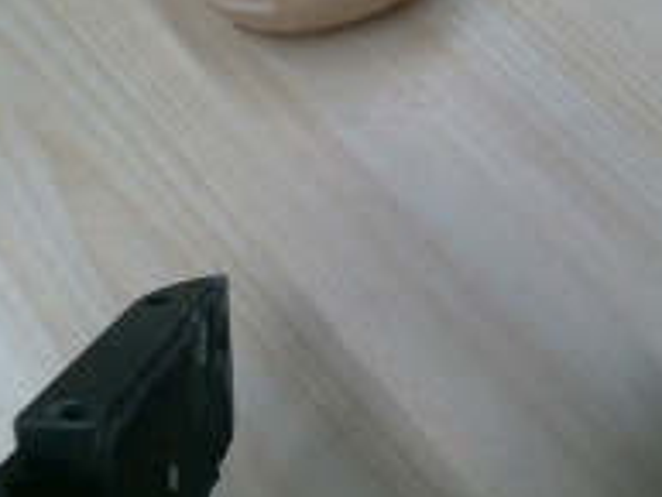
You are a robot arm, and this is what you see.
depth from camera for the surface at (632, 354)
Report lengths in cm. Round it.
12 centimeters

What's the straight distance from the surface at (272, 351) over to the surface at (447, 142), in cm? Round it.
5 centimeters

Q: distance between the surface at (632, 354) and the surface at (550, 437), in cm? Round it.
2 centimeters

